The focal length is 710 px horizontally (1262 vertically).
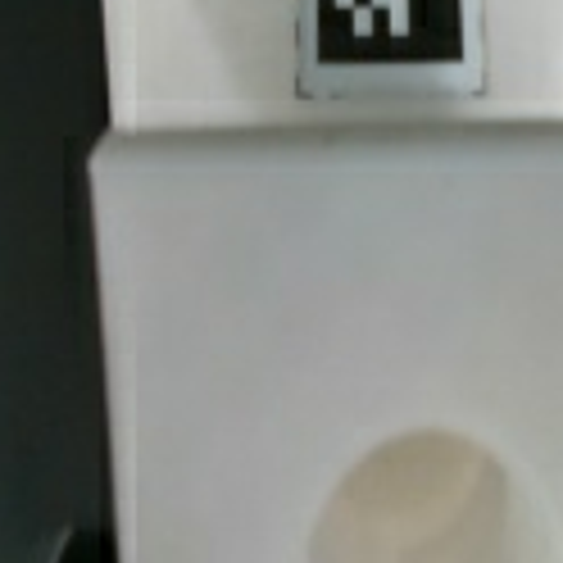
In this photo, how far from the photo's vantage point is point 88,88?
126 mm

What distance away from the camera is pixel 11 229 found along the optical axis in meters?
0.13

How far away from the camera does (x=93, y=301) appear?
134mm

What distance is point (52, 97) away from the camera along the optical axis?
0.13m

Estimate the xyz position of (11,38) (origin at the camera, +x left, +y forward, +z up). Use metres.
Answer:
(0.045, 0.125, 0.023)

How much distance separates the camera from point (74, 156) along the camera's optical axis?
0.422 feet

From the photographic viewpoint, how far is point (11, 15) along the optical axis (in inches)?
4.88

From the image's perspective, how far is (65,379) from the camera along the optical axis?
137 mm

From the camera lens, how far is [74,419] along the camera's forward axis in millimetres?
139

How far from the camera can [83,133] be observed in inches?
5.02
